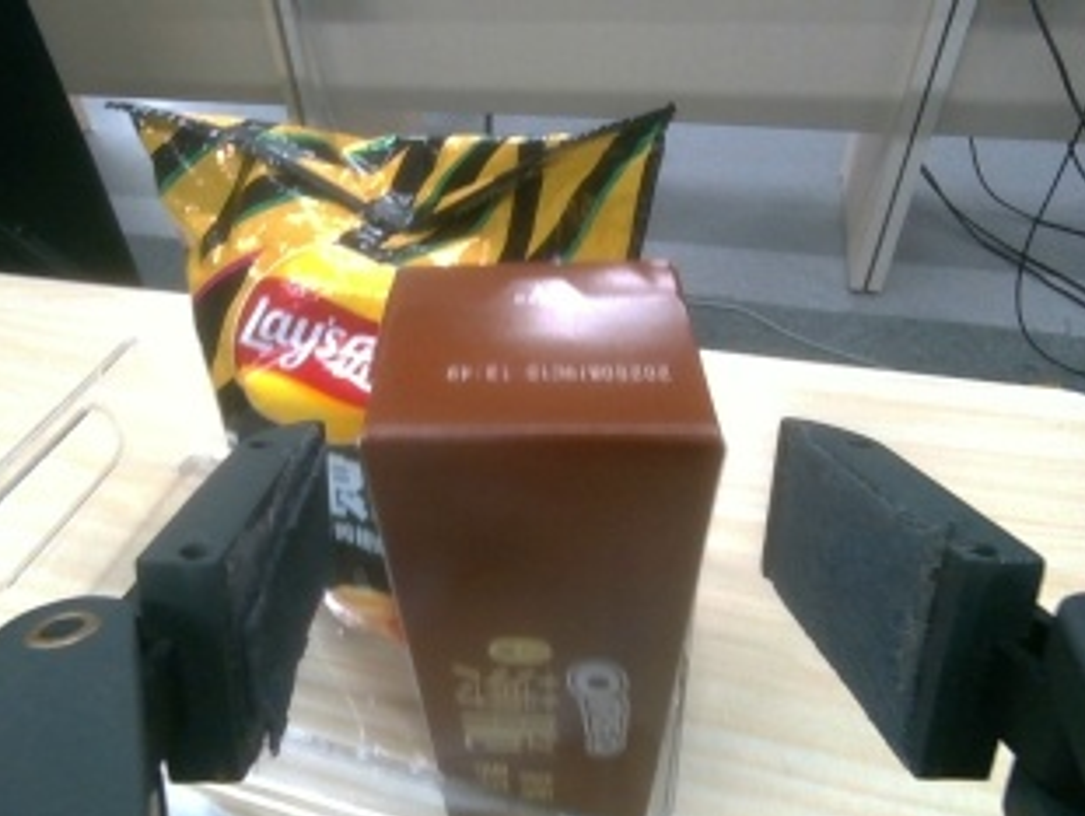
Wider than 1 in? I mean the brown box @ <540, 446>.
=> Yes
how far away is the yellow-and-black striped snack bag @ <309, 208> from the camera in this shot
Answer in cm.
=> 20.2 cm
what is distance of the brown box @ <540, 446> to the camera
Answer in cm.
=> 10.8 cm
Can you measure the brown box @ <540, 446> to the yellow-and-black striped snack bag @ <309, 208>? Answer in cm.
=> 12.4 cm
